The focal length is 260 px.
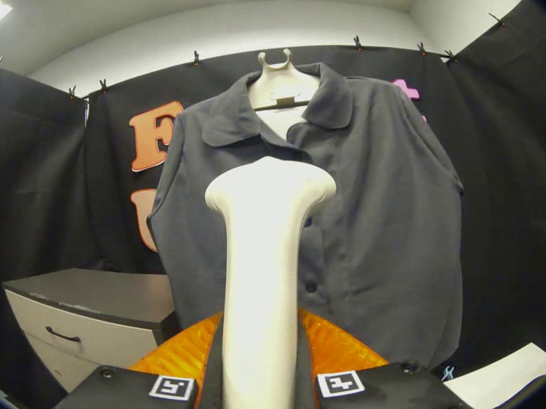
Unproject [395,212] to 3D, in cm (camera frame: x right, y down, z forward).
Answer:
(15.5, 1.1, 29.8)

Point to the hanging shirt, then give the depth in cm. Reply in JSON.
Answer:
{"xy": [376, 228], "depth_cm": 29.9}

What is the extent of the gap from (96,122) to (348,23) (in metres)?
1.947

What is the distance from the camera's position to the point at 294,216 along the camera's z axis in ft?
0.454

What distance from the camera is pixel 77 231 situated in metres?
0.881

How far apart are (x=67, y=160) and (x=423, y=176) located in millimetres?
1300

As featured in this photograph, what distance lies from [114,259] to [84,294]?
683mm

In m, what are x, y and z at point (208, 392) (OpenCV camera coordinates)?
(-0.021, 0.073, 0.062)

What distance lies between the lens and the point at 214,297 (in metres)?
0.303

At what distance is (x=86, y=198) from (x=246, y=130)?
3.461ft

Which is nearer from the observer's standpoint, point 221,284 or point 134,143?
point 221,284

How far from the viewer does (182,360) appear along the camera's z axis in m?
0.081

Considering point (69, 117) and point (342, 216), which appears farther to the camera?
point (69, 117)

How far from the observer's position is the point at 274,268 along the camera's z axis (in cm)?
11.7

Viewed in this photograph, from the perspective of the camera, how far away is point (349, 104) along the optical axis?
333mm

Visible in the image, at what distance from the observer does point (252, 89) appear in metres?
0.383

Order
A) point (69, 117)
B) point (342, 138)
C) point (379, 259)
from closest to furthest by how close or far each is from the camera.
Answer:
point (379, 259) < point (342, 138) < point (69, 117)

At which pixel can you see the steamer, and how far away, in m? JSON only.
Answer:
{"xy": [264, 290], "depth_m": 0.110}

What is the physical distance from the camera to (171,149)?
1.191ft
